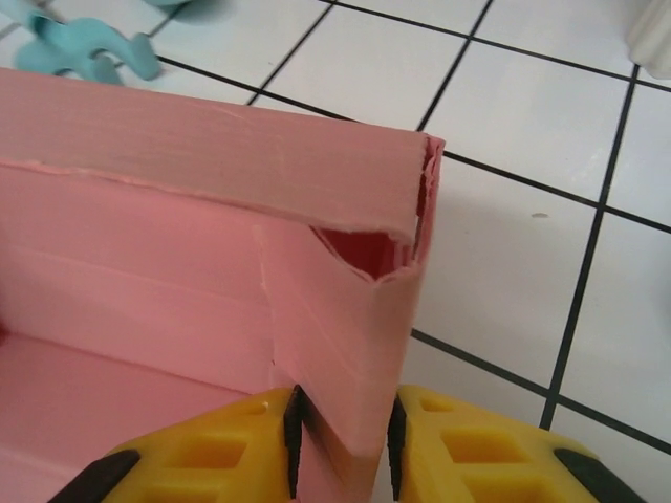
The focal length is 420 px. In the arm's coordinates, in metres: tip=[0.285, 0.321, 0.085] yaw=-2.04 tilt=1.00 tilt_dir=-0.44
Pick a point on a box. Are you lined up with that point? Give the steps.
Box: pixel (158, 263)
Going straight down, the gripper lands at: (353, 446)
Gap right in the picture ≈ -0.054 m
Gap up in the picture ≈ 0.042 m
Picture right, in the arm's axes = (cos(yaw), sin(yaw)) = (cos(-2.04), sin(-2.04)) = (-0.452, -0.892)
Picture up, in the arm's axes = (-sin(yaw), cos(yaw)) = (0.892, -0.452)
Move = gap right * picture right + gap up * picture up = -0.054 * (-0.452, -0.892) + 0.042 * (0.892, -0.452) = (0.062, 0.029) m
New position = tip + move = (0.285, 0.321) + (0.062, 0.029) = (0.347, 0.350) m
Distance to move = sqrt(0.062^2 + 0.029^2) = 0.068 m
Lined up (within 0.02 m)? 0.068 >= 0.02, so no
